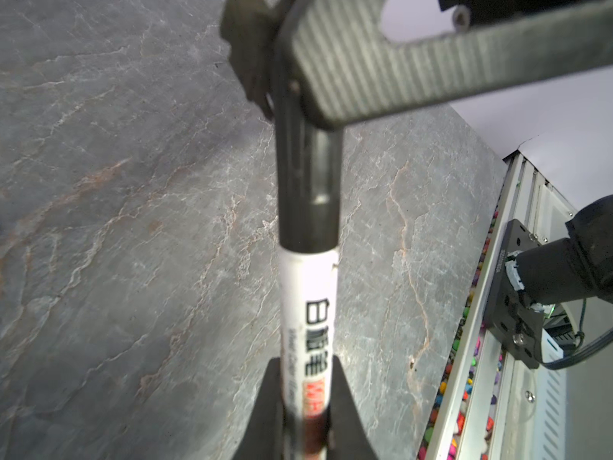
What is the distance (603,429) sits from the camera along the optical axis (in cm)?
29.5

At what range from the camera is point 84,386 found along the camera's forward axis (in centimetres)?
13.3

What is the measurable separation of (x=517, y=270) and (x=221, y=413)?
349 millimetres

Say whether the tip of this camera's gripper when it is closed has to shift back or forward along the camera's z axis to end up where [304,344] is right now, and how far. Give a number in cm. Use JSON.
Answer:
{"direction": "back", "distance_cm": 3.8}

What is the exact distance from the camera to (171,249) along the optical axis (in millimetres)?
178

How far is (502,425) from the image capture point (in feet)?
0.79

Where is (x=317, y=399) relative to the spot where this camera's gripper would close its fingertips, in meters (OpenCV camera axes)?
(0.006, -0.012, -0.033)

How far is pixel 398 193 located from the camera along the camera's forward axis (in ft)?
1.02

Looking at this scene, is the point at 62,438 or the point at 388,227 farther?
the point at 388,227

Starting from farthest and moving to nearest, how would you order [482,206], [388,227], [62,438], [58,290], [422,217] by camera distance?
[482,206]
[422,217]
[388,227]
[58,290]
[62,438]

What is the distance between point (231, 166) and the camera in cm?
22.6

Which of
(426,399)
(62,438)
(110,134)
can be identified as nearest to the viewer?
(62,438)

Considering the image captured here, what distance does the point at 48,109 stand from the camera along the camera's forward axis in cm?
17.9

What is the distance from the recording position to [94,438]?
0.13 metres

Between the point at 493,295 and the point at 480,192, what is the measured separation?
160 mm

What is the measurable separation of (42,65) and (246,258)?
0.21 meters

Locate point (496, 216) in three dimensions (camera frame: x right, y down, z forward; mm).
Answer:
(283, -19, 396)

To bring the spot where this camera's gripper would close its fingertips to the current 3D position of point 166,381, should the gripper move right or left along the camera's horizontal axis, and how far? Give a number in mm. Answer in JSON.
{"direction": "left", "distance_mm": 78}

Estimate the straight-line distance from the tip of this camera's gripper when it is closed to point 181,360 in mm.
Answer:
98

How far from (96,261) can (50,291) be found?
2.5cm

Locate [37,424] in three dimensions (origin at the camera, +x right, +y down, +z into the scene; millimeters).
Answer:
(-129, 88, 122)

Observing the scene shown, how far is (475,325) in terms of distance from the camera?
280 mm

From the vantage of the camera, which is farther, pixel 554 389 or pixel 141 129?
pixel 554 389

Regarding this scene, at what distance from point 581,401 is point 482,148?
35.1 centimetres

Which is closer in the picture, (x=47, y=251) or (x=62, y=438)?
(x=62, y=438)

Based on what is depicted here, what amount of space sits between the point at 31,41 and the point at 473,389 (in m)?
0.46

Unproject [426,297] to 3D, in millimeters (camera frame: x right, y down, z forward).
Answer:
(119, 62, 263)
